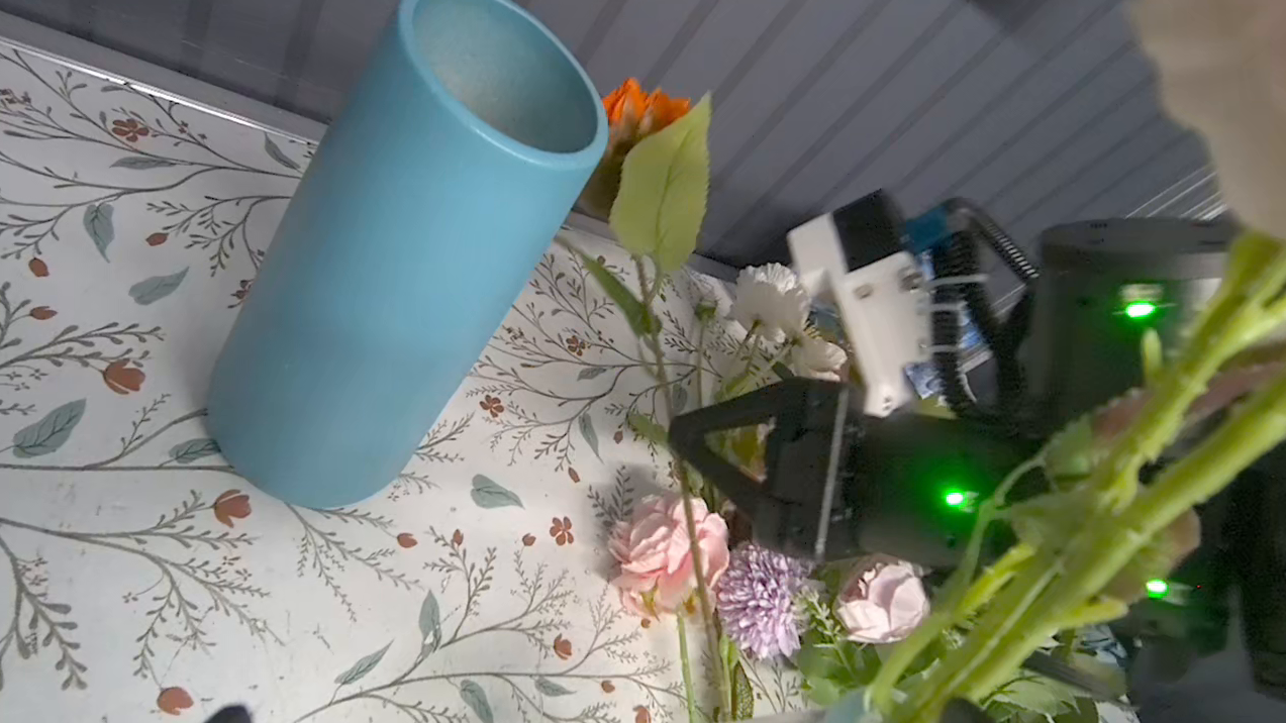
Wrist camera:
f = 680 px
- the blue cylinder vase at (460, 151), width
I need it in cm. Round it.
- 8 centimeters.
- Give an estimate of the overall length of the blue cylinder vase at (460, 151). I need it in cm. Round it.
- 22 centimeters.
